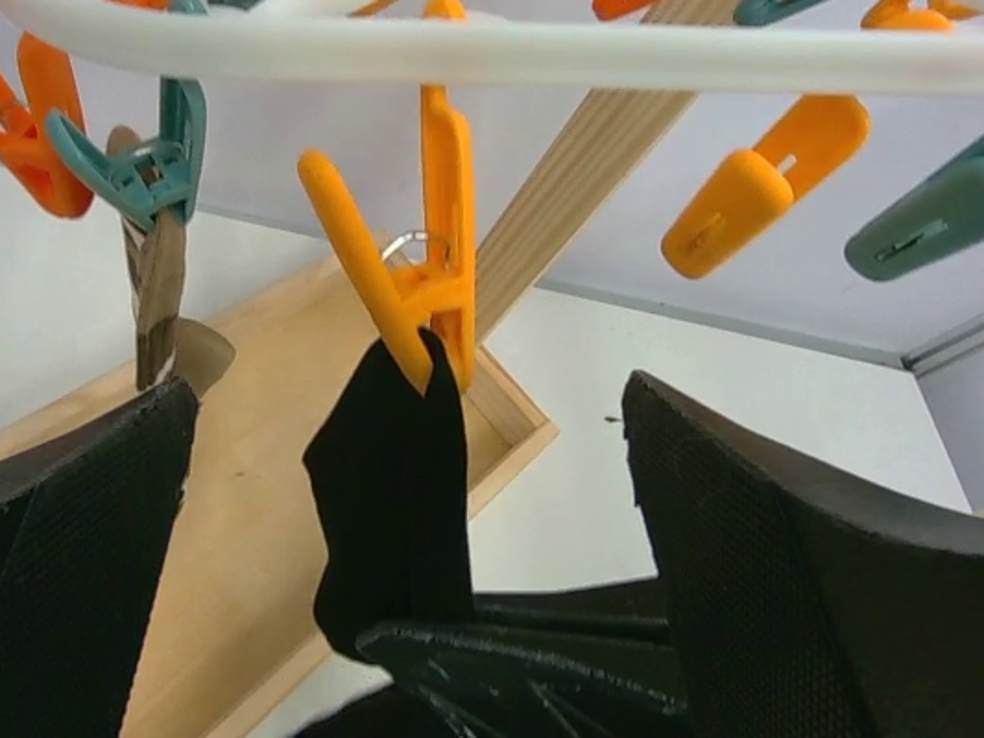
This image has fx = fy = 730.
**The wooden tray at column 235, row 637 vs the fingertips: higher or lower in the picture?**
lower

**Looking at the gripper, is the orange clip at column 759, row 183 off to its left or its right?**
right

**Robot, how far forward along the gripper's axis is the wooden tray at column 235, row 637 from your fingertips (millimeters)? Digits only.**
49

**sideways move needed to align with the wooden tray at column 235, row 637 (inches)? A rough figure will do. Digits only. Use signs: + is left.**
5

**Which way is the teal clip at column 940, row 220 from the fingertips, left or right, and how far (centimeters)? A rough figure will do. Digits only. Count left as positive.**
-12

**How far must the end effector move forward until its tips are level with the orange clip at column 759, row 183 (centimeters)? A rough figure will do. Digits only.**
3

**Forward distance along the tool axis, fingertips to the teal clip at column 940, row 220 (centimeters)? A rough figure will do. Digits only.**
3

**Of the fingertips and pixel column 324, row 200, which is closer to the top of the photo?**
pixel column 324, row 200

